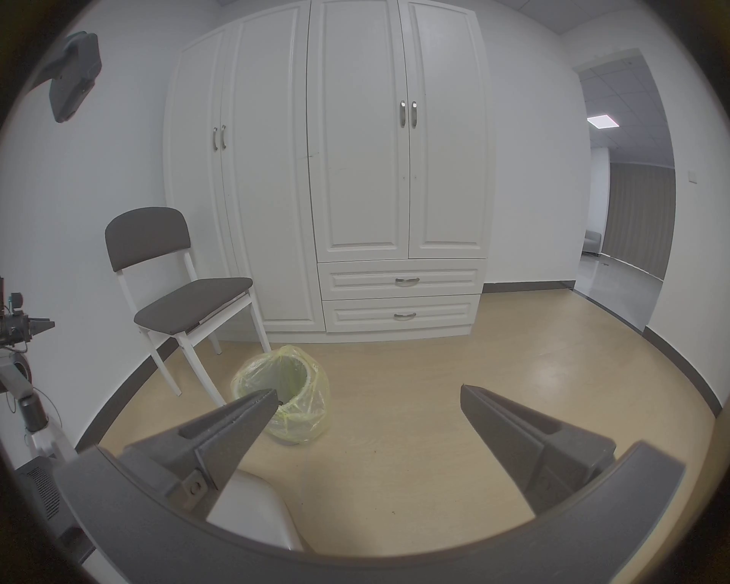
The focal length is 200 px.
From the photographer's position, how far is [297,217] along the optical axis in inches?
29.87

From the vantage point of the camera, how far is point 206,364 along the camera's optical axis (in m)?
0.835

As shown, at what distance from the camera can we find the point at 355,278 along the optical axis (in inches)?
34.33

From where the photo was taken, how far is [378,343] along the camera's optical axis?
40.14 inches

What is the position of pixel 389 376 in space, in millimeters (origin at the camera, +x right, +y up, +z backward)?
(105, -364, -811)

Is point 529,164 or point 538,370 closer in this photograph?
point 538,370

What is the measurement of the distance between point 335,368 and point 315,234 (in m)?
0.598

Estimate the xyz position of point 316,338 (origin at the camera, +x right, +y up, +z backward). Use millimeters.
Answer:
(-257, -248, -1020)

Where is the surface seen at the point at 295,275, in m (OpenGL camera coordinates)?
(-0.313, 0.078, -0.862)

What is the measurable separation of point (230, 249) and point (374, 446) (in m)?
0.993

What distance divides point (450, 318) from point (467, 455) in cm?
64.3

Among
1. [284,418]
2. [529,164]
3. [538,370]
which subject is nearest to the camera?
[284,418]

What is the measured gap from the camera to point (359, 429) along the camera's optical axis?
0.592m

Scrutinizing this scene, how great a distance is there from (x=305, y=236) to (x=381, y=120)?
55.8 cm

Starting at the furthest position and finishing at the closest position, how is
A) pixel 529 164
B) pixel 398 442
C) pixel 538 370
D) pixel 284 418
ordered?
pixel 529 164 > pixel 538 370 > pixel 398 442 > pixel 284 418

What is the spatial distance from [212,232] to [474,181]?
119.6cm

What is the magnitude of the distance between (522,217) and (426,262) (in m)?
1.130

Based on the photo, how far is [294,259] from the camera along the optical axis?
83.3cm

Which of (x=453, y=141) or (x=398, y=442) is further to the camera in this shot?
(x=453, y=141)

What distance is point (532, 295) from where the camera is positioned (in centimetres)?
142.7

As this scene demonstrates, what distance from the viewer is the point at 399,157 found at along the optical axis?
2.194 ft

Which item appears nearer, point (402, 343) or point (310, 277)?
point (310, 277)

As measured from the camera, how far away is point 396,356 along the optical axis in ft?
3.041
